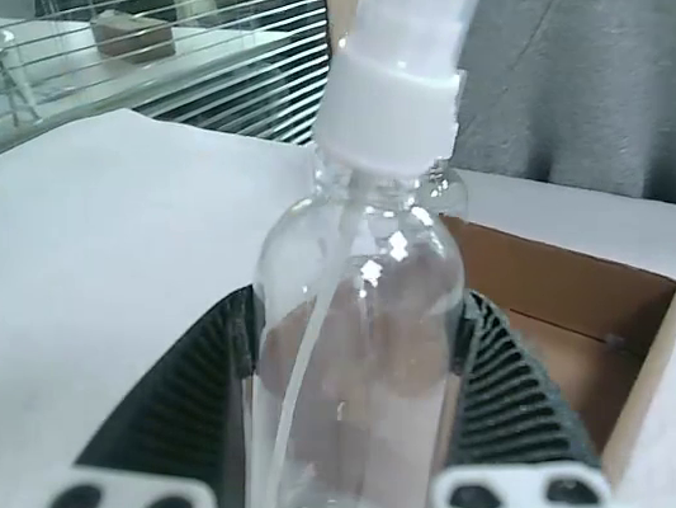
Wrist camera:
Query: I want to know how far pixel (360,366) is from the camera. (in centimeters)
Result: 12.2 centimeters.
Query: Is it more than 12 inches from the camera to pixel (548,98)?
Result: Yes.
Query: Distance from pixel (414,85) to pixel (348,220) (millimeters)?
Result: 30 millimeters.
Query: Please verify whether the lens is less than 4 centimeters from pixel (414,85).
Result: No.
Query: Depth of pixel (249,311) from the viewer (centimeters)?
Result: 13.1 centimeters.
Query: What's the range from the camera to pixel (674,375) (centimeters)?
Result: 31.3 centimeters.
